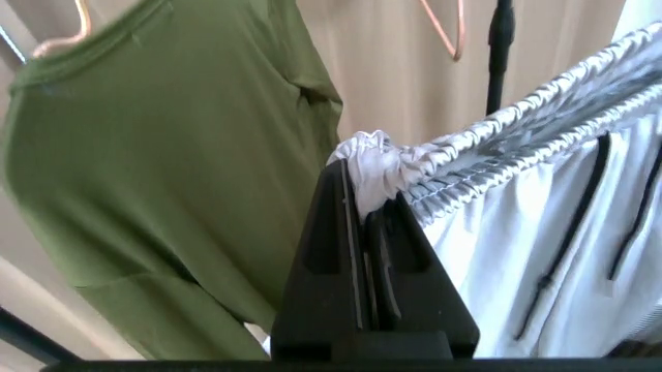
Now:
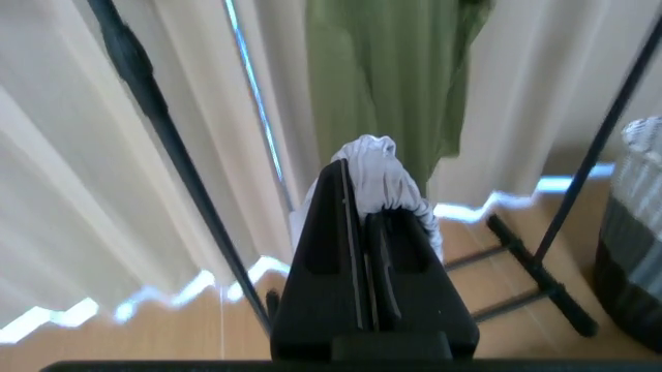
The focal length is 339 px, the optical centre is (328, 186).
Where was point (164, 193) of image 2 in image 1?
[67, 326]
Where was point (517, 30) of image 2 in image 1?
[392, 102]
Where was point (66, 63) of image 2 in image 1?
out of view
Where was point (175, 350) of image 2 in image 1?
out of view
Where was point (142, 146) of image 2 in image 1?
[24, 291]
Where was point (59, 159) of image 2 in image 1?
out of view
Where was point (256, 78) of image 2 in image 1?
hidden
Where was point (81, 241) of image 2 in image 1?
out of view
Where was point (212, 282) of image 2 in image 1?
out of view
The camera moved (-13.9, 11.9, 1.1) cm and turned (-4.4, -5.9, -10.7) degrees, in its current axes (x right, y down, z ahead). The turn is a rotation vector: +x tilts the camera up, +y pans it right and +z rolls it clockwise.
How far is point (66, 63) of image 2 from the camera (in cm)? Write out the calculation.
Match in image 1: out of view, so can't triangulate
Estimated depth ≈ 52.0 cm
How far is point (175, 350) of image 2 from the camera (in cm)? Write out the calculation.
Match in image 1: out of view, so can't triangulate
Estimated depth ≈ 91.2 cm
